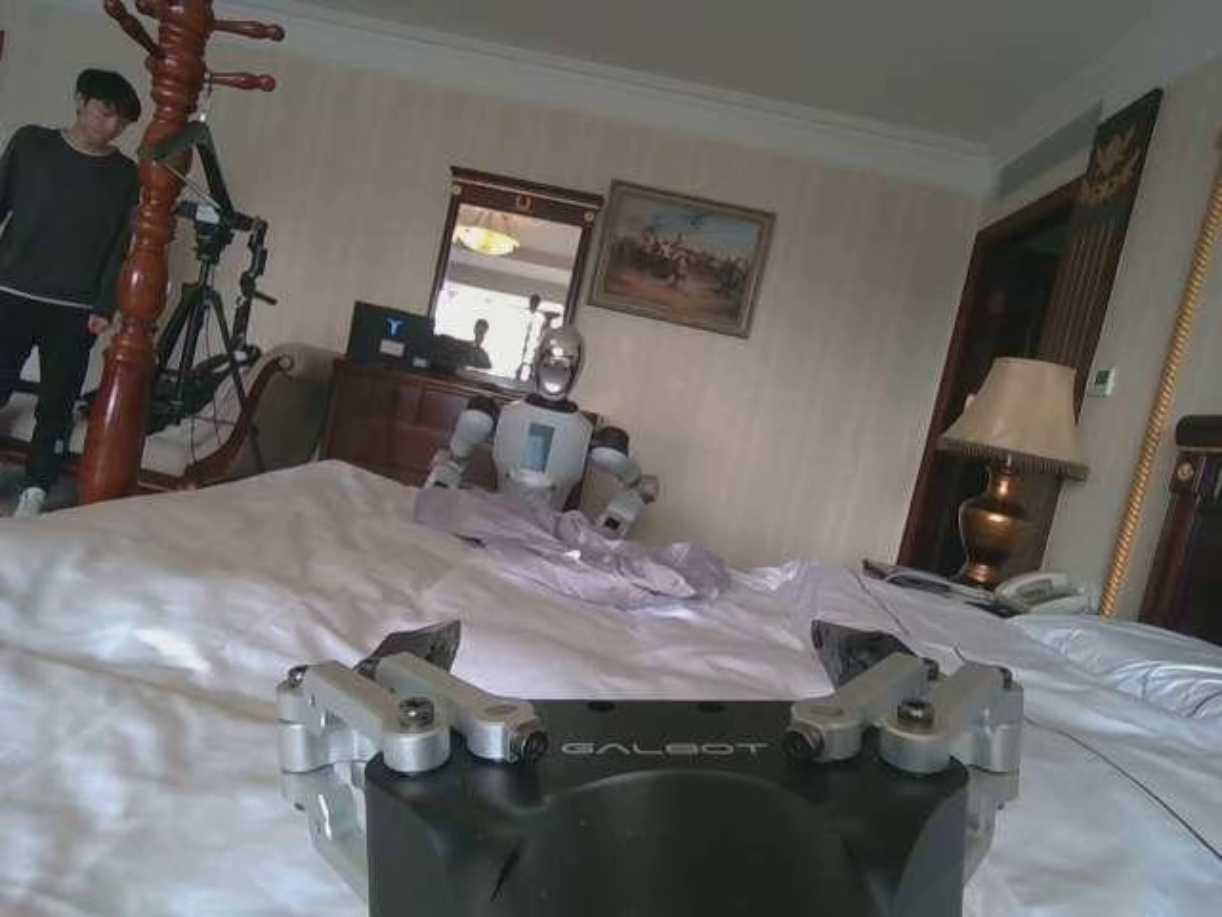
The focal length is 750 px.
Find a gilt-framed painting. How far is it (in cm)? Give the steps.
Position in the image: (680, 258)
Edge pixels: (602, 242), (759, 276)
Size in the image = √((759 - 602)² + (276 - 242)²) = 161 px
Actual size ≈ 77.6 cm
Depth = focal length · actual size / size in the image = 750 · 77.6 / 161 = 361.5 cm
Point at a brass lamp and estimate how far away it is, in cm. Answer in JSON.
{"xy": [1016, 425], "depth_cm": 222.2}
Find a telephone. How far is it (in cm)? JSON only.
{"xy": [1033, 593], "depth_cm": 203.2}
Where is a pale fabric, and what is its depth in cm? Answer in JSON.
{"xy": [159, 612], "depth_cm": 68.7}
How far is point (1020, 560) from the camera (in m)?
2.40
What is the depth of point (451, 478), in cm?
231.7
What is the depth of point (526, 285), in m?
3.63
